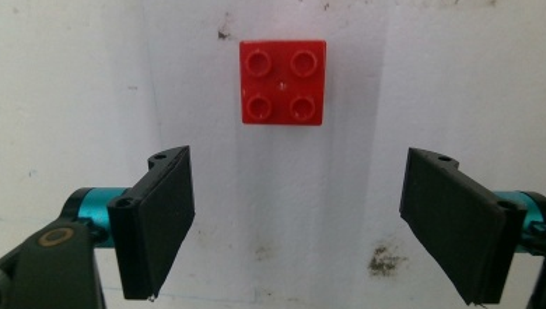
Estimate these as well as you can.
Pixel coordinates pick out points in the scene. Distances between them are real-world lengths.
Question: Work out how far the point at 307,44 is from the point at 254,210.
Answer: roughly 10 cm

Question: Work out how far the point at 508,290 is from the point at 88,80.
Answer: roughly 27 cm

Question: Work out how far the point at 529,92 is from the point at 273,164.
Answer: roughly 13 cm

Question: Looking at this photo, what's the depth of the point at 529,92?
Answer: roughly 14 cm

